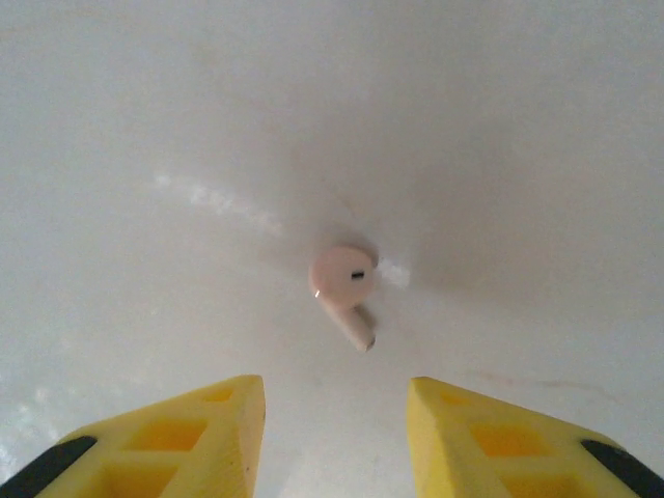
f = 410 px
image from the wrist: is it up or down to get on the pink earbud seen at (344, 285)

That's a move up.

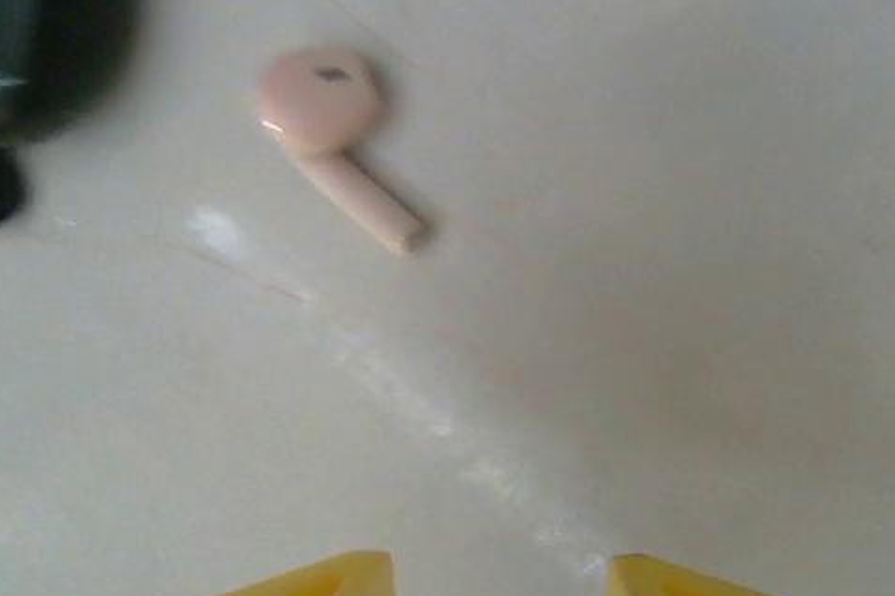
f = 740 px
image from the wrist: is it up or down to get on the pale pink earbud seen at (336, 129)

That's a move up.

